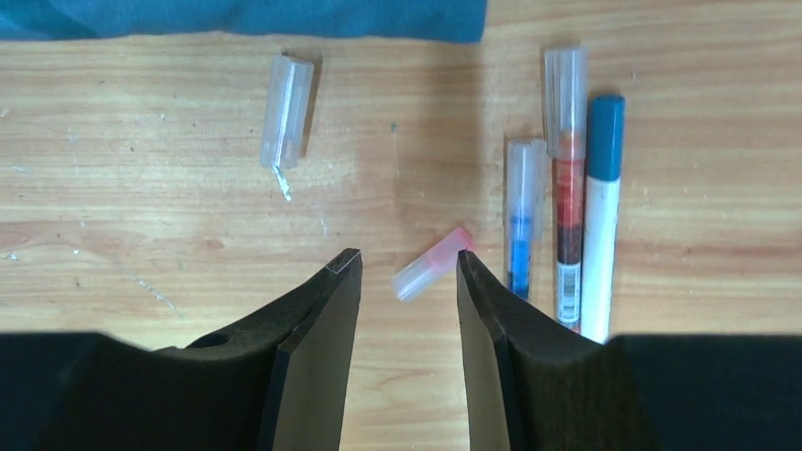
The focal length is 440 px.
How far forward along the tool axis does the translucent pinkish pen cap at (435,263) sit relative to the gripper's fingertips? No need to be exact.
About 1 in along the axis.
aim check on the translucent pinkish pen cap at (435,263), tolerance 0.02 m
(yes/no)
No.
